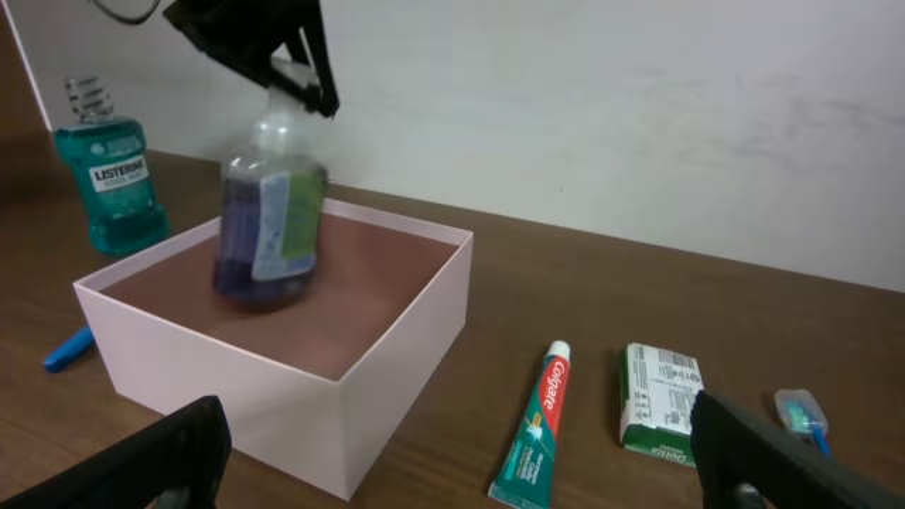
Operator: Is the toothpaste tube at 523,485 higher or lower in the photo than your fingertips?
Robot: The toothpaste tube at 523,485 is lower in the photo.
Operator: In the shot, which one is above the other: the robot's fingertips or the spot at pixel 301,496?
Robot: The robot's fingertips appear above the spot at pixel 301,496 in the shot.
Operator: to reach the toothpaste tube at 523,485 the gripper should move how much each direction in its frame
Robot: In gripper coordinates, the offset from the fingertips to the toothpaste tube at 523,485 is 4.3 centimeters to the right, 16.1 centimeters down and 11.3 centimeters forward.
